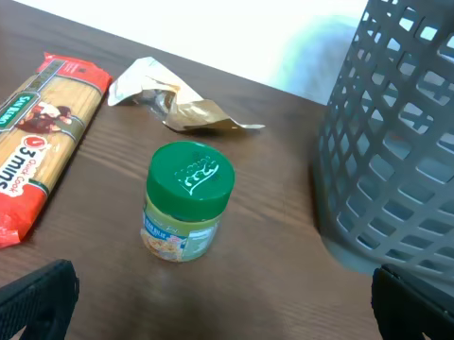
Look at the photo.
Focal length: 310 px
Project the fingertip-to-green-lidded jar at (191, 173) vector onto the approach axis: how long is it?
5.2 inches
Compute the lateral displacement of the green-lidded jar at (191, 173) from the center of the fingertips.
0.9 inches left
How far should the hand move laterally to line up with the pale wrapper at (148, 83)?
4.0 inches left
